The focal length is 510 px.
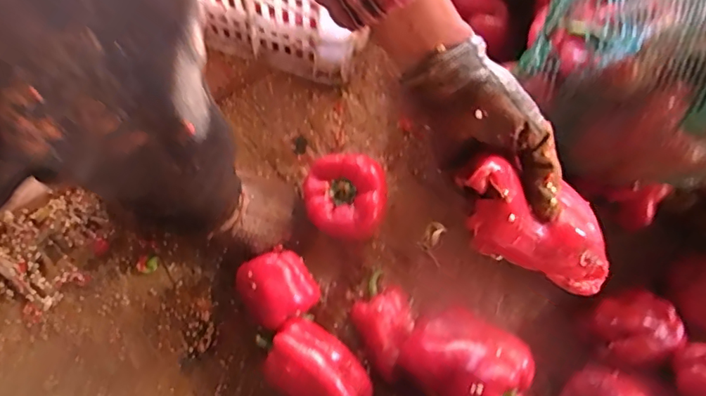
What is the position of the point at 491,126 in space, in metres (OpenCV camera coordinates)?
(0.093, -0.049, 0.354)

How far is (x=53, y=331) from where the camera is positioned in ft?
1.91

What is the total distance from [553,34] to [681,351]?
1.155ft

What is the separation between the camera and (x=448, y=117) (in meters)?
0.37

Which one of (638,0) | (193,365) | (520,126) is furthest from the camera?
(193,365)

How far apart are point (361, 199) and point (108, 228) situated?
0.32 metres

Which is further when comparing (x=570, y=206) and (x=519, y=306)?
(x=519, y=306)

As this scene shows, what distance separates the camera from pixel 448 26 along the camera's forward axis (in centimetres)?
33.9

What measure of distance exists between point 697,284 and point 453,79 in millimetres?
436

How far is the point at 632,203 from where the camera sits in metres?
0.61

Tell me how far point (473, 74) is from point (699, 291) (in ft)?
1.40

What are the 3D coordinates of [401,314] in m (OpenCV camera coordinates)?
(0.050, 0.125, 0.569)

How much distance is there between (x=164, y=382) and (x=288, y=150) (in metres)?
0.31

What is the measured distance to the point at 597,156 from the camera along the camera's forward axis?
556mm

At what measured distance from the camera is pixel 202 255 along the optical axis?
0.61m

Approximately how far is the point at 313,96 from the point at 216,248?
0.784 ft

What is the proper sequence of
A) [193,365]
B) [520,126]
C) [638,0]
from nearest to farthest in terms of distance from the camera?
[520,126] → [638,0] → [193,365]

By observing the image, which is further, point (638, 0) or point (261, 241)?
point (261, 241)

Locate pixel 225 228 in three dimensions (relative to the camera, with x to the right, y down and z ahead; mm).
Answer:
(-145, 34, 560)

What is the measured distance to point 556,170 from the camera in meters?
0.36

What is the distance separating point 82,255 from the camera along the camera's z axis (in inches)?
23.54

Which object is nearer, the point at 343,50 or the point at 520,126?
the point at 520,126

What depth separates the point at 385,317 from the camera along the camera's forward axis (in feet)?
1.83
